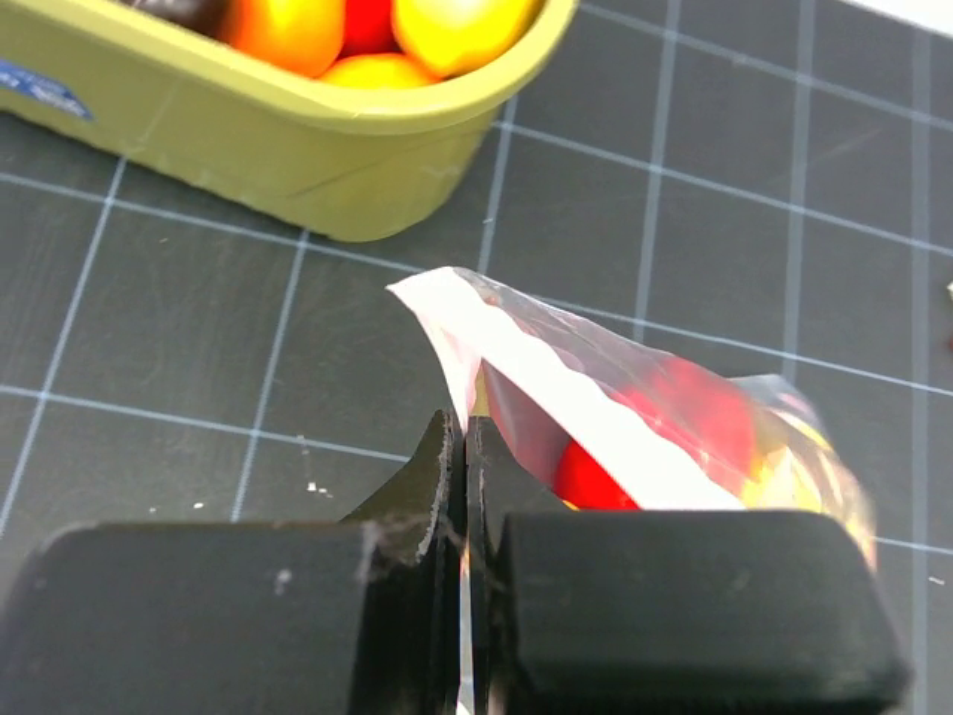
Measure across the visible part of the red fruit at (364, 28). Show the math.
Physical span ≈ 2.1 cm
Opposite edges: (346, 28), (390, 28)
Apparent span = 390 - 346 = 44 px
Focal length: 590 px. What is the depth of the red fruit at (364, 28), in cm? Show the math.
Distance = focal length × physical span / apparent span = 590 × 2.1 / 44 = 28.2 cm
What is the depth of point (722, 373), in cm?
37.0
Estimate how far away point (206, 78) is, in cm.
16.9
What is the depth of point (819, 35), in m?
0.44
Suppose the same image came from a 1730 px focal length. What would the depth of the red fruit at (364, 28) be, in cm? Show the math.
Distance = focal length × physical span / apparent span = 1730 × 2.1 / 44 = 82.6 cm
